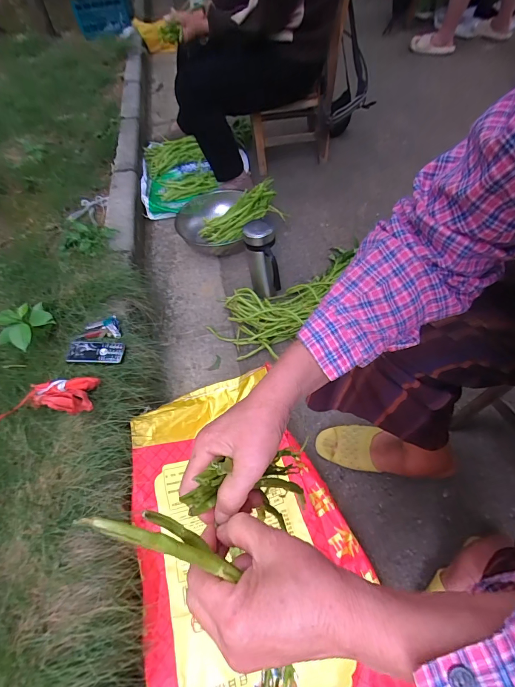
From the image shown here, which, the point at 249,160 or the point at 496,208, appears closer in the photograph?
the point at 496,208

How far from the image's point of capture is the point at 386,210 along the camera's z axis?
124.5 centimetres

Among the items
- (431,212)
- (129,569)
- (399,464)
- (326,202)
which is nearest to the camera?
(431,212)

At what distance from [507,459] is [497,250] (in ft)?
2.019

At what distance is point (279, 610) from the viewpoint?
0.691ft

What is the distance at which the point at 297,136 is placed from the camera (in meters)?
1.397

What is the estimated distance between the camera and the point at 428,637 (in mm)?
193

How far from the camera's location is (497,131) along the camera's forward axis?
9.34 inches

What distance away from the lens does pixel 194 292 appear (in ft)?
3.584

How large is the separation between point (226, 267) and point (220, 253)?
0.052 meters

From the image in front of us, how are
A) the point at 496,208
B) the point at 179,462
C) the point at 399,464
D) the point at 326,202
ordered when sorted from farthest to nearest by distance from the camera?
the point at 326,202, the point at 179,462, the point at 399,464, the point at 496,208

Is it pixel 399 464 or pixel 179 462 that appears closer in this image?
pixel 399 464

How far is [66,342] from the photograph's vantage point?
84.2cm

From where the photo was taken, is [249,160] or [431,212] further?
[249,160]

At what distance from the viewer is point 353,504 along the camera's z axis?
27.21 inches

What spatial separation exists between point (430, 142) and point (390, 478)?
4.590 feet

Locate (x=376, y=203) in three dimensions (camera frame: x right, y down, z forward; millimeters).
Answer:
(440, -521, 1260)

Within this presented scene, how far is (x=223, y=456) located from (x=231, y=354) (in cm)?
64.9

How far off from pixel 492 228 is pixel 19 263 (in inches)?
50.65

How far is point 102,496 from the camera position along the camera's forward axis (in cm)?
60.3

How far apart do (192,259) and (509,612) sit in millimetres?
1164

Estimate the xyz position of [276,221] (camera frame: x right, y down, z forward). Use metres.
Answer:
(0.065, -0.428, 1.186)

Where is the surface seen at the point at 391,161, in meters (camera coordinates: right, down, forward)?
(0.547, -0.743, 1.382)
